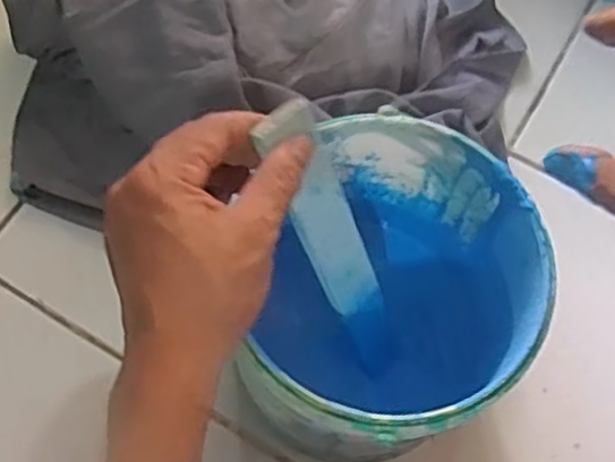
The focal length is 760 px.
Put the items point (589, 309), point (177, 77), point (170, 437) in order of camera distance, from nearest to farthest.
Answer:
1. point (170, 437)
2. point (177, 77)
3. point (589, 309)

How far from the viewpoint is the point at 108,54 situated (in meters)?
0.539

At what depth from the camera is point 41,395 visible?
1.763ft

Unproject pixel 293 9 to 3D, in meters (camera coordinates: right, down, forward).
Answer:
(-0.010, -0.162, 0.560)

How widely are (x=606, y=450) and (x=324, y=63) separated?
1.139 feet

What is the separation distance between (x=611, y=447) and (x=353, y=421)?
0.271 metres

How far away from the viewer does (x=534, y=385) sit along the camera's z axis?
56.1 centimetres

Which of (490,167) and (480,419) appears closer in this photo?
(490,167)

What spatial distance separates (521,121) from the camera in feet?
2.130

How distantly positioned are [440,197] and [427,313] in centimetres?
9.2

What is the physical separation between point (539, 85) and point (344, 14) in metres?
0.195

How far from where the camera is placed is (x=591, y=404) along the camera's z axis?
1.833ft

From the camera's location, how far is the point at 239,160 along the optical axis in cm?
38.9

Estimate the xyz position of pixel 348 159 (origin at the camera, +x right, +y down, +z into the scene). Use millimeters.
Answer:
(25, -45, 474)

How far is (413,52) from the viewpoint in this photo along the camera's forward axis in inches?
24.16

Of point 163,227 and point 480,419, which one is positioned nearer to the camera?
point 163,227

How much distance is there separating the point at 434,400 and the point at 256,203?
0.875 ft

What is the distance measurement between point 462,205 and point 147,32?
0.247 metres

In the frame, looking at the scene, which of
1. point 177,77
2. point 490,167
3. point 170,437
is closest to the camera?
point 170,437

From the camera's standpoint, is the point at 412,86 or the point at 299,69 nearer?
the point at 299,69

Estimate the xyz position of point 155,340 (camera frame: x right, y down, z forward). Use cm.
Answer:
(-6.3, 4.6, 31.4)

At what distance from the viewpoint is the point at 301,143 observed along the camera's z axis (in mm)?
365

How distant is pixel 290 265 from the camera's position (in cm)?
42.9
